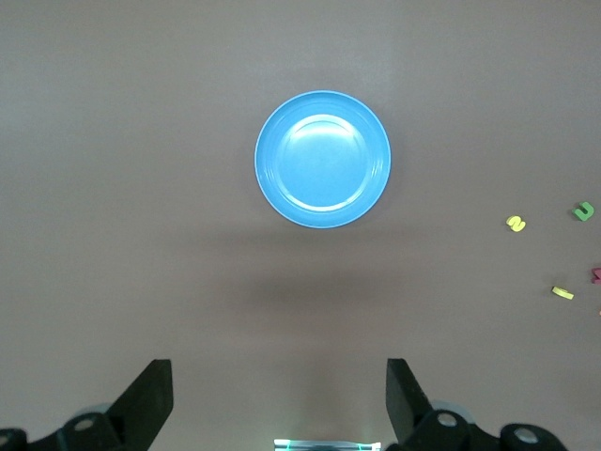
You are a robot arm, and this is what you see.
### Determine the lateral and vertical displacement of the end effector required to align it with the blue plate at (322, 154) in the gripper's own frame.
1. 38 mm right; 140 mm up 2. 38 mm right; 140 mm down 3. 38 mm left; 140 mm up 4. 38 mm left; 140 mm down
1.

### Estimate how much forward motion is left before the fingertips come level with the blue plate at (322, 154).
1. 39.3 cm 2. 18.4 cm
1.

